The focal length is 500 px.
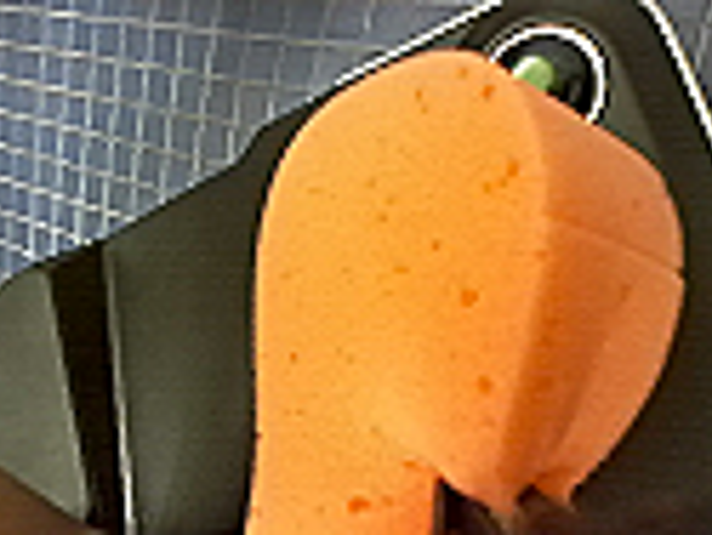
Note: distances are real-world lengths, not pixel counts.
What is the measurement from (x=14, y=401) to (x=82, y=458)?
0.292 ft

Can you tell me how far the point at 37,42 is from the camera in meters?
0.769

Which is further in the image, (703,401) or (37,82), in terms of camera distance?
(37,82)

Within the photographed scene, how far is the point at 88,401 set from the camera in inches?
14.97

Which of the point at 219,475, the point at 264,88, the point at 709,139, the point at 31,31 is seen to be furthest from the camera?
the point at 31,31

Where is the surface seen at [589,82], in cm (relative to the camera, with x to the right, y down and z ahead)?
(9.6, -7.6, 19.8)

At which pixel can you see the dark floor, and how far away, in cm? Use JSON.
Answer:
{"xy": [71, 145], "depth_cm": 75.9}

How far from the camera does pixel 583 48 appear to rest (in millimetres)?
198

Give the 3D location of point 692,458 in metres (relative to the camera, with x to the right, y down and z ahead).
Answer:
(0.141, 0.080, 0.197)

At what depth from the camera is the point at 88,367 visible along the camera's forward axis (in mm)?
388

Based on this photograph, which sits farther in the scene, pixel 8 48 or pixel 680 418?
pixel 8 48

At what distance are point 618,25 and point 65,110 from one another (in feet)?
2.560

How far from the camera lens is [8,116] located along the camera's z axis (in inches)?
32.10

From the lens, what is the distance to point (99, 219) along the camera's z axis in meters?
0.748

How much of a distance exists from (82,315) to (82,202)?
1.412 ft

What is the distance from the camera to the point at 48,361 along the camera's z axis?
0.387 metres

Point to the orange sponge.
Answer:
(458, 287)

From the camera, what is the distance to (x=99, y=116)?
72.5 centimetres

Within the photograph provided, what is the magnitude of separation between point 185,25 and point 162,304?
1.387ft
